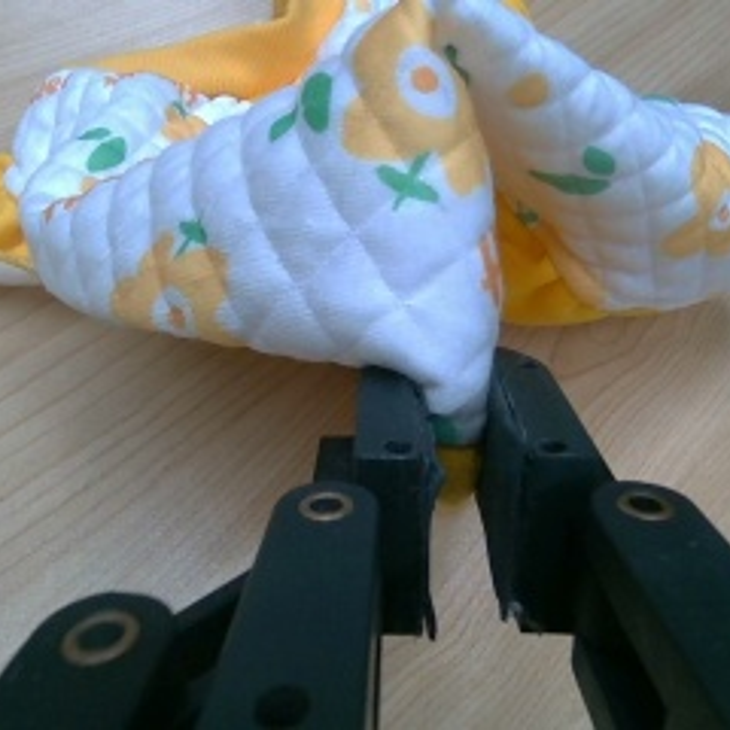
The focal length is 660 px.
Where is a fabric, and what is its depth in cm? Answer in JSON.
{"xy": [454, 187], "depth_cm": 8.8}
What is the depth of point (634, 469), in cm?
18.1
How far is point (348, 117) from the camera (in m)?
0.087
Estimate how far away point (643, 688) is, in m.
0.065
